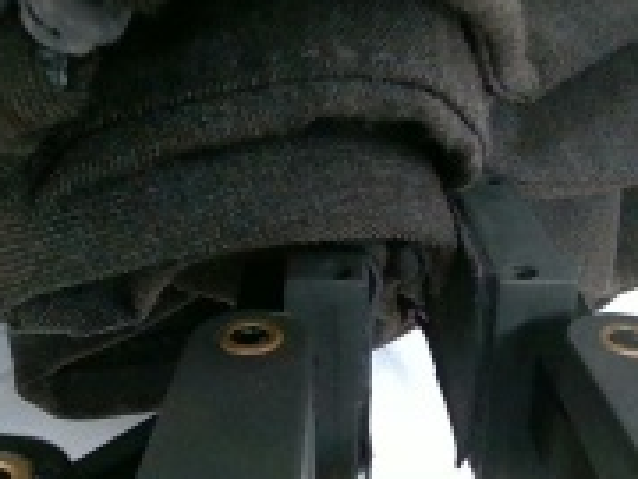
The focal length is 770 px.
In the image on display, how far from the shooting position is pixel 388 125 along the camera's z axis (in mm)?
83

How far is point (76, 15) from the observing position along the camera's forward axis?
71 mm

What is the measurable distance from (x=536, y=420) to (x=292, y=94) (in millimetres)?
42

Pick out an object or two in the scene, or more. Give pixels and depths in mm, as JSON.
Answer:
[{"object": "dark garment", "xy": [303, 65], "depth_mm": 76}]

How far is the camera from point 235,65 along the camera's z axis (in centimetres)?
7.6

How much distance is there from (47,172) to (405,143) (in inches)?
1.48

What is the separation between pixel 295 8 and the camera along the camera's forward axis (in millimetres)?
77

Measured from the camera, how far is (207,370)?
0.224ft

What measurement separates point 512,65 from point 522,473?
4.7 centimetres

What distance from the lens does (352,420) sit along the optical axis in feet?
0.27

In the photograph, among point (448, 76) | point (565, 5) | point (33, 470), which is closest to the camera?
point (33, 470)

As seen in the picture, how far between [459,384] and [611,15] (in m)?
0.06

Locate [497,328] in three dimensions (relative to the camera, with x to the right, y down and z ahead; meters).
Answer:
(0.018, 0.009, 0.078)

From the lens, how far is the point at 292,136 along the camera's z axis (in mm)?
79

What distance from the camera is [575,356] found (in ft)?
0.23

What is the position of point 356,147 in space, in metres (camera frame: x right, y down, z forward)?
(0.004, -0.010, 0.081)

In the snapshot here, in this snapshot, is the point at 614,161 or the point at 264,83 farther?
the point at 614,161

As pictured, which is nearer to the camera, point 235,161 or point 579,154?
point 235,161
